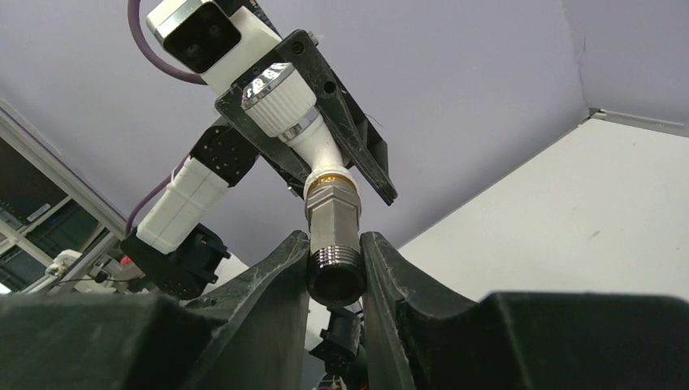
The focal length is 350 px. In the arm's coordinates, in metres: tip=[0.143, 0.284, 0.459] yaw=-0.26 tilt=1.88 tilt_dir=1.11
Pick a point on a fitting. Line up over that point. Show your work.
Fitting: at (334, 236)
Spot straight below the gripper: (336, 236)
Gap right in the picture ≈ 0.007 m
Gap up in the picture ≈ -0.018 m
Picture right, in the arm's axes = (cos(yaw), sin(yaw)) = (cos(-0.26), sin(-0.26)) = (0.966, -0.257)
Picture up, in the arm's axes = (-sin(yaw), cos(yaw)) = (0.257, 0.966)
Move = gap right × picture right + gap up × picture up = 0.007 × (0.966, -0.257) + (-0.018) × (0.257, 0.966) = (0.002, -0.019) m
Goal = tip + move = (0.143, 0.284) + (0.002, -0.019) = (0.145, 0.265) m
Distance to move = √(0.002² + (-0.019)²) = 0.019 m
Lined up already (within 0.02 m)? 0.019 < 0.02, so yes
